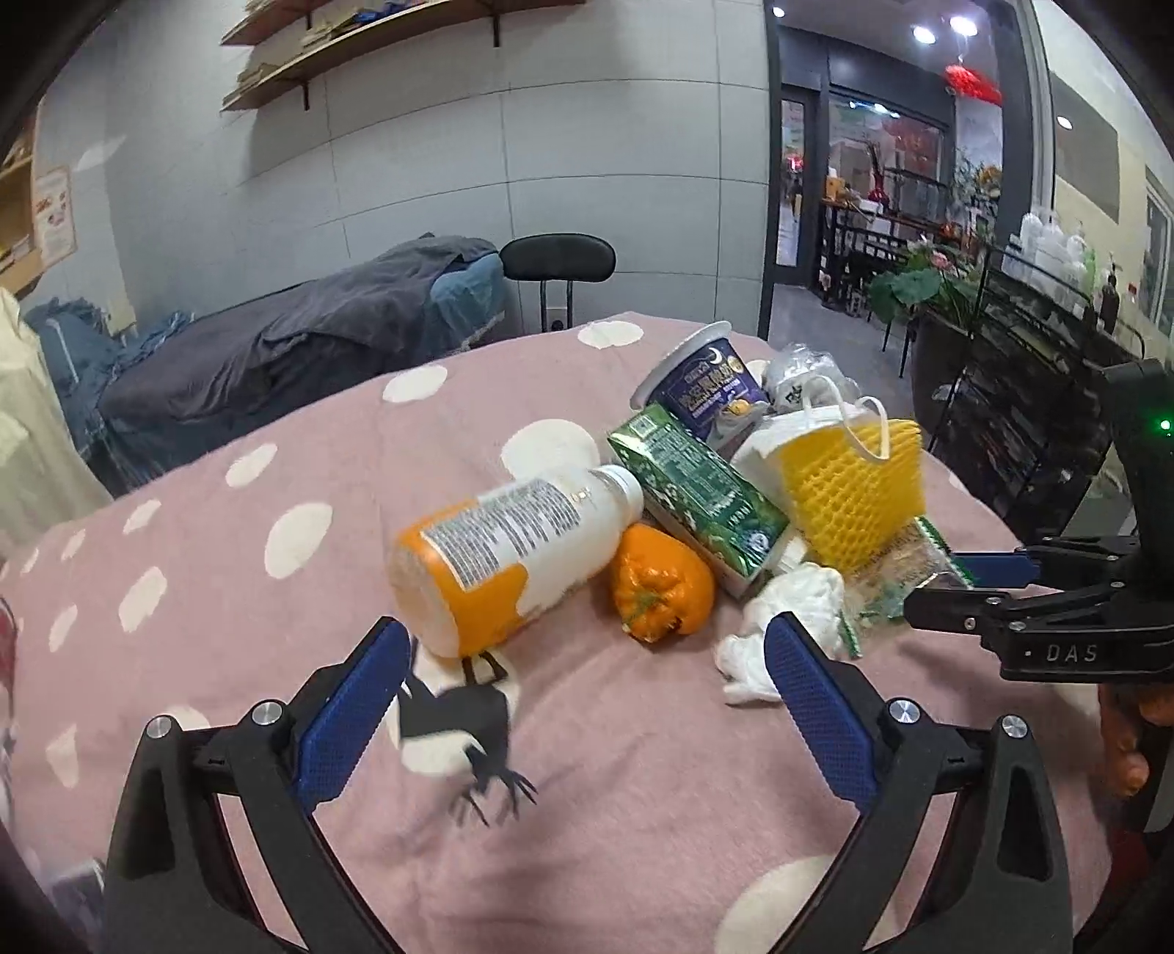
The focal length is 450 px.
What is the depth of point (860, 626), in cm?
19.6
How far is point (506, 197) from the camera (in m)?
1.087
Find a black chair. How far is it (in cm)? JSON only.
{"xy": [558, 261], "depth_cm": 106.5}
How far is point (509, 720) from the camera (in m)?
0.169
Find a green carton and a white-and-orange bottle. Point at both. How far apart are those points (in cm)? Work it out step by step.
Green carton: at (698, 492), depth ≈ 24.5 cm
White-and-orange bottle: at (507, 558), depth ≈ 17.4 cm
Offset in the image plane ≈ 9.6 cm
Depth offset = 24.5 - 17.4 = 7.1 cm
Straight-line distance = √(offset in the image plane² + depth offset²) = √(9.6² + 7.1²) = 11.9 cm
